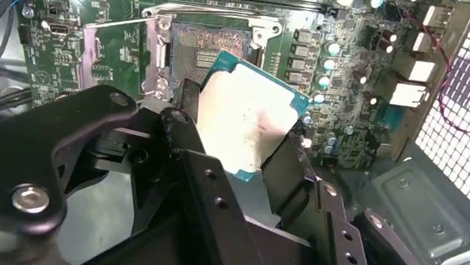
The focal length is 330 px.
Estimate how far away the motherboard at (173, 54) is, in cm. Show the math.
Actual size ≈ 30.4 cm
Edges: (25, 54), (429, 54)
Size in the image = 429 - 25 = 404 px
Distance from the camera = focal length · actual size / size in the image = 330 · 30.4 / 404 = 24.8 cm
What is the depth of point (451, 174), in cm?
21.5
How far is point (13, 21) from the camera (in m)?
0.257
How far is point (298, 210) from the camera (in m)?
0.119
